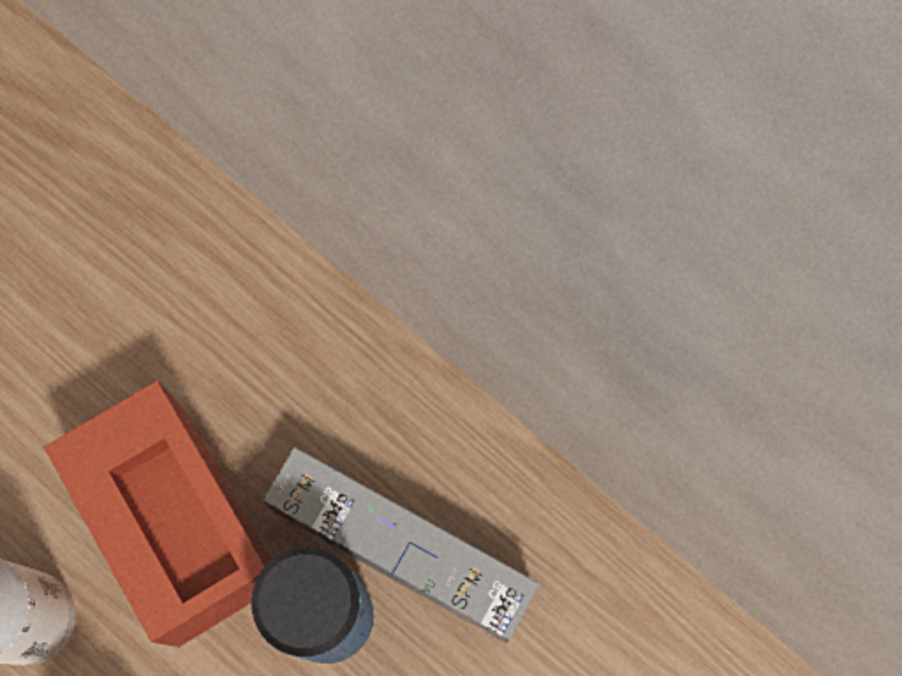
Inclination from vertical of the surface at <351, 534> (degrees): 89 deg
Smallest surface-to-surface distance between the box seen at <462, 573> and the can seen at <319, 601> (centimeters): 1 cm
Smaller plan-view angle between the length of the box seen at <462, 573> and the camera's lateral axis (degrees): 29 deg
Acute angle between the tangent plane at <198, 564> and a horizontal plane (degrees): 0 deg
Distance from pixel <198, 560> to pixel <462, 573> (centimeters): 14 cm
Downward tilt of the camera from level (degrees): 75 deg
